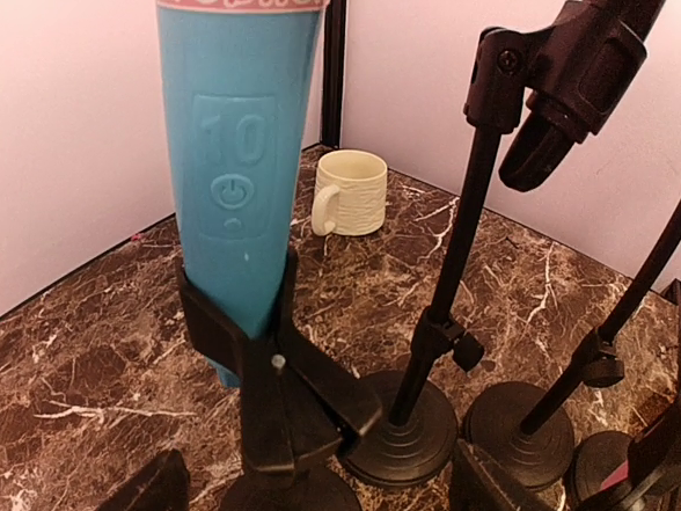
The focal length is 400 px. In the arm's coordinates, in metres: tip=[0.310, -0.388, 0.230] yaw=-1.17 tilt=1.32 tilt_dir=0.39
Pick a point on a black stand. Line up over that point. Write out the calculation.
Black stand: at (305, 410)
Where the gripper would land: (319, 471)
Offset right in the image ≈ -0.004 m
Offset up in the image ≈ 0.015 m
Image right, in the arm's axes = (cos(yaw), sin(yaw)) = (cos(-1.17), sin(-1.17)) = (0.390, -0.921)
Image up, in the arm's axes = (-sin(yaw), cos(yaw)) = (0.921, 0.390)
Move = offset right × image right + offset up × image up = -0.004 × (0.390, -0.921) + 0.015 × (0.921, 0.390) = (0.012, 0.010) m
New position = tip + move = (0.310, -0.388) + (0.012, 0.010) = (0.322, -0.378) m
Length of the move = √(0.012² + 0.010²) = 0.016 m
Lined up before moving (within 0.02 m)? 0.016 < 0.02, so yes
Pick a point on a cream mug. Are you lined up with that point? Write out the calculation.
Cream mug: at (349, 206)
Where the gripper would land: (319, 471)
Offset right in the image ≈ 0.051 m
Offset up in the image ≈ 0.394 m
Image right, in the arm's axes = (cos(yaw), sin(yaw)) = (cos(-1.17), sin(-1.17)) = (0.390, -0.921)
Image up, in the arm's axes = (-sin(yaw), cos(yaw)) = (0.921, 0.390)
Move = offset right × image right + offset up × image up = 0.051 × (0.390, -0.921) + 0.394 × (0.921, 0.390) = (0.383, 0.107) m
New position = tip + move = (0.310, -0.388) + (0.383, 0.107) = (0.693, -0.281) m
Length of the move = √(0.383² + 0.107²) = 0.398 m
Lined up (within 0.02 m)? 0.398 ≥ 0.02, so no
